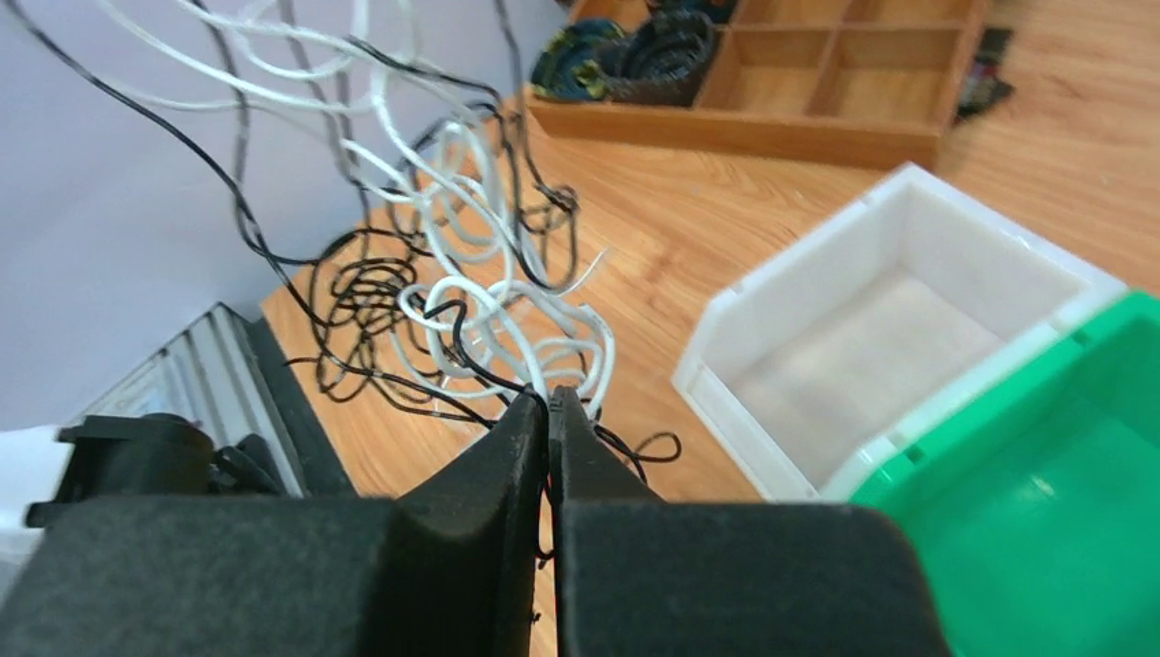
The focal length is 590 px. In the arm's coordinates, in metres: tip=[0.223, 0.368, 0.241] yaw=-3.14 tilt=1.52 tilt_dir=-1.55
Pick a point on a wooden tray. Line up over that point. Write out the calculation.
Wooden tray: pixel (835, 75)
Where the gripper would land: (700, 598)
Gap right in the image ~ 0.159 m
Gap up in the image ~ 0.361 m
Image right, in the arm's axes = (cos(yaw), sin(yaw)) = (cos(-3.14), sin(-3.14)) = (-1.000, -0.002)
Image up, in the arm's axes = (-sin(yaw), cos(yaw)) = (0.002, -1.000)
Move = gap right * image right + gap up * image up = 0.159 * (-1.000, -0.002) + 0.361 * (0.002, -1.000) = (-0.158, -0.361) m
Goal = tip + move = (0.223, 0.368) + (-0.158, -0.361) = (0.065, 0.007) m
Length of the move = sqrt((-0.158)**2 + (-0.361)**2) = 0.394 m
Lined up to begin with (within 0.02 m)? 0.394 >= 0.02, so no
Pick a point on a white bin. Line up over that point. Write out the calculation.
White bin: pixel (919, 294)
Where the gripper would land: (700, 598)
Gap right in the image ~ 0.160 m
Gap up in the image ~ 0.164 m
Image right, in the arm's axes = (cos(yaw), sin(yaw)) = (cos(-3.14), sin(-3.14)) = (-1.000, -0.002)
Image up, in the arm's axes = (-sin(yaw), cos(yaw)) = (0.002, -1.000)
Move = gap right * image right + gap up * image up = 0.160 * (-1.000, -0.002) + 0.164 * (0.002, -1.000) = (-0.160, -0.164) m
Goal = tip + move = (0.223, 0.368) + (-0.160, -0.164) = (0.063, 0.204) m
Length of the move = sqrt((-0.160)**2 + (-0.164)**2) = 0.229 m
Lined up to begin with (within 0.02 m)? 0.229 >= 0.02, so no
